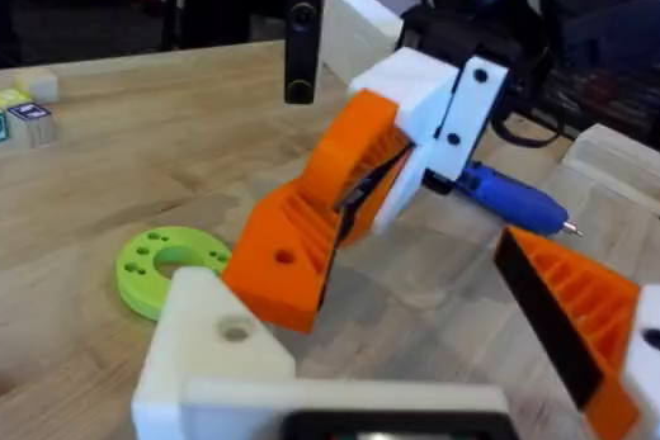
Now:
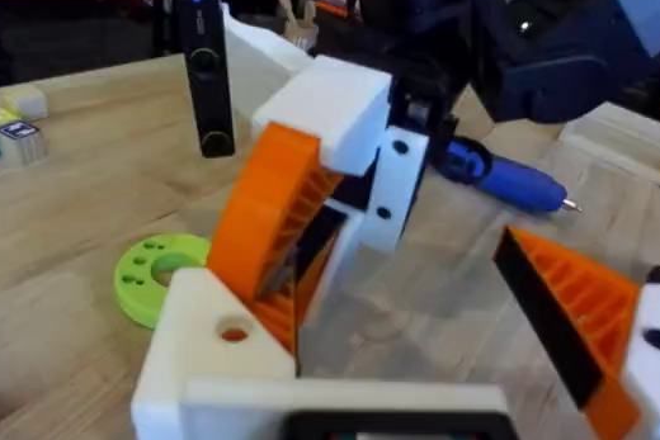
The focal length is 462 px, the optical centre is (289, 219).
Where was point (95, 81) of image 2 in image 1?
[108, 70]
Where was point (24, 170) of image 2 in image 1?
[32, 153]
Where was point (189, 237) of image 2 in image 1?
[193, 231]
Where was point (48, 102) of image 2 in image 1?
[60, 86]
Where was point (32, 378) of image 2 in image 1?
[28, 359]
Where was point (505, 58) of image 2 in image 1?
moved
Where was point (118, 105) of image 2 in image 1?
[129, 96]
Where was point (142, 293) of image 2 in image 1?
[143, 283]
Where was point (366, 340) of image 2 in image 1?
[363, 346]
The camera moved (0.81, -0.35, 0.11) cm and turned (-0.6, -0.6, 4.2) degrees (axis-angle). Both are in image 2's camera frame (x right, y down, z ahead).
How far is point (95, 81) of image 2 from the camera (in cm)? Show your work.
In image 1: (108, 70)
Lens distortion: small
Corrected for the turn = (108, 70) rotated by (0.6, 0.6, -4.2) degrees = (102, 79)
Shift in x = 102 - 95 = 7 px, too small to triangulate
Estimated depth ≈ 62.2 cm
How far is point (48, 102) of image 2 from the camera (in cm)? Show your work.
In image 1: (60, 86)
Lens distortion: small
Corrected for the turn = (60, 86) rotated by (0.6, 0.6, -4.2) degrees = (56, 98)
Shift in x = 56 - 48 = 8 px, too small to triangulate
Estimated depth ≈ 56.1 cm
